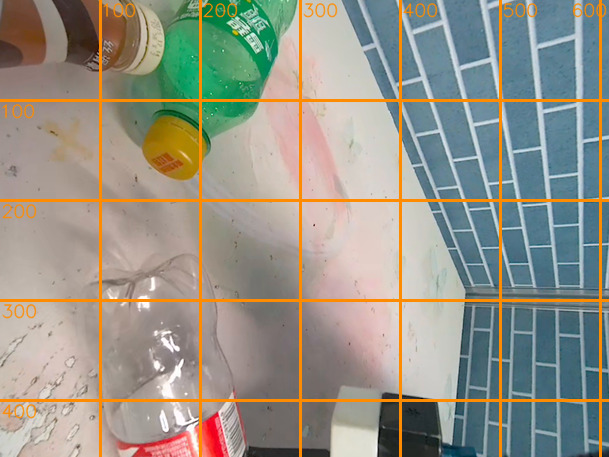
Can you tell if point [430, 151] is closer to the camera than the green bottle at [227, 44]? No.
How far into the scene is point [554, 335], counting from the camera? Around 85.3 cm.
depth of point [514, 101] Around 54.2 cm.
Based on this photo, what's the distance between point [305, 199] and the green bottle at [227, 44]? Around 17.8 cm.
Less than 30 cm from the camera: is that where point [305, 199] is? No.
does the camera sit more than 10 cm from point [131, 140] Yes.
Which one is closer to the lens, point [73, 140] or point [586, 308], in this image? Point [73, 140].
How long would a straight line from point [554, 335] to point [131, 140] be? Around 92.1 cm.
